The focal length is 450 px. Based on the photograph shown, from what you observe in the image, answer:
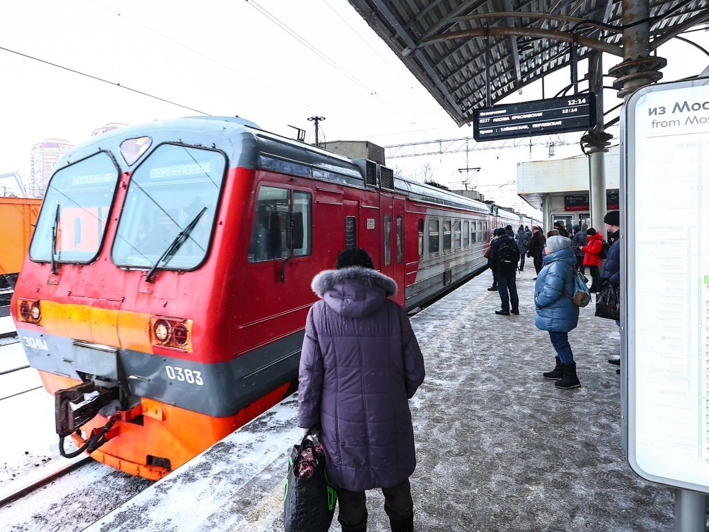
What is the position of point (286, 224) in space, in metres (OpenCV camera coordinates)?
(-0.63, -0.38, 4.14)

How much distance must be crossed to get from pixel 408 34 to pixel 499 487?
21.0ft

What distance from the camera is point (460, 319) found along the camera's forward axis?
8.25m

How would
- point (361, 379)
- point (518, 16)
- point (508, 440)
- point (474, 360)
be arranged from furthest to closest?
point (518, 16), point (474, 360), point (508, 440), point (361, 379)

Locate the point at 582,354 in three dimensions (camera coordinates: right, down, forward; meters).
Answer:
(2.98, 1.15, 5.87)

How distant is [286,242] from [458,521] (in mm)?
2610

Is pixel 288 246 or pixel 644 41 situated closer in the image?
pixel 288 246

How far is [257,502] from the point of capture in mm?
2771

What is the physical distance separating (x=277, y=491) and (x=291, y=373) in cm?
158

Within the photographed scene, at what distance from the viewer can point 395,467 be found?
2121 mm

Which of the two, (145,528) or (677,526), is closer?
(677,526)

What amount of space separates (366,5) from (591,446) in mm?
5682

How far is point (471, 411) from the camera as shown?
412cm

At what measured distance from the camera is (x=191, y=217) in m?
3.63

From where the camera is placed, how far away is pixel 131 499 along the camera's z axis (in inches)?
111

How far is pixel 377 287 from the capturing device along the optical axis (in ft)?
7.07

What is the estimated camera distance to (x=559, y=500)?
276 centimetres

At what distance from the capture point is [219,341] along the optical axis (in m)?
3.34

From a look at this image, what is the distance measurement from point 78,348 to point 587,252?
31.8 ft

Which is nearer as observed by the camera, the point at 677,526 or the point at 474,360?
the point at 677,526

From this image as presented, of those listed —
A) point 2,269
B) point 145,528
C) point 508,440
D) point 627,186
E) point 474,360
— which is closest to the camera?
point 627,186

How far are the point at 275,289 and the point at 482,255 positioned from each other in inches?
597

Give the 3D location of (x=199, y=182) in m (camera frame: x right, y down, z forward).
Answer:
(-1.26, -0.68, 3.67)
